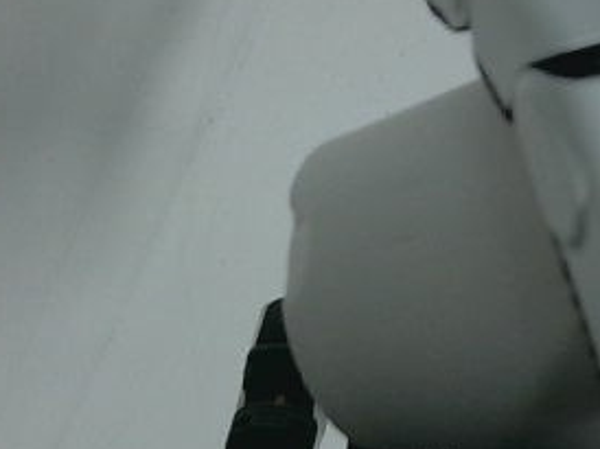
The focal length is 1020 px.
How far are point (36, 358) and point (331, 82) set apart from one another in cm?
18.7

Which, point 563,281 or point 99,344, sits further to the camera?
point 99,344

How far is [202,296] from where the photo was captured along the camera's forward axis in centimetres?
51.1

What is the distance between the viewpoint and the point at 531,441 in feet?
0.404

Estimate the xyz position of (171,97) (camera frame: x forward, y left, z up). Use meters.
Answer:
(0.430, 0.053, 0.053)

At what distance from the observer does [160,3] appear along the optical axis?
40.1 centimetres

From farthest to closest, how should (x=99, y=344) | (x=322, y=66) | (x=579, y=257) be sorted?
1. (x=99, y=344)
2. (x=322, y=66)
3. (x=579, y=257)

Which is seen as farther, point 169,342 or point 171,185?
point 169,342

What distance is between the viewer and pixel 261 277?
20.57 inches

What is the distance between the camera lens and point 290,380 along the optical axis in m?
0.166

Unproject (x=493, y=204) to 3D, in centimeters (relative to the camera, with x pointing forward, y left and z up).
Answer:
(11.7, -2.2, 0.2)

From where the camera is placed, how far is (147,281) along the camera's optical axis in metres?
0.488

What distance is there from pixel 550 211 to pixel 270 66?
1.164ft

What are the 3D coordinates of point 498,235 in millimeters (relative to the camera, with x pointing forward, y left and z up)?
(116, -23, -1)

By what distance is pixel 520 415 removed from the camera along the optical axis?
0.391 feet

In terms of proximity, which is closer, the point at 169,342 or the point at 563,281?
the point at 563,281

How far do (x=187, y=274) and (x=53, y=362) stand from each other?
0.242ft

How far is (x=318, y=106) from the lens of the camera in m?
0.469

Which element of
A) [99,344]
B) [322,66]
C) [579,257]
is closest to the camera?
[579,257]

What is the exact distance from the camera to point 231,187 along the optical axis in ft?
1.560

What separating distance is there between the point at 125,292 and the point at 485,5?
0.393 meters

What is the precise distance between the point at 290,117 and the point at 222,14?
2.66 inches
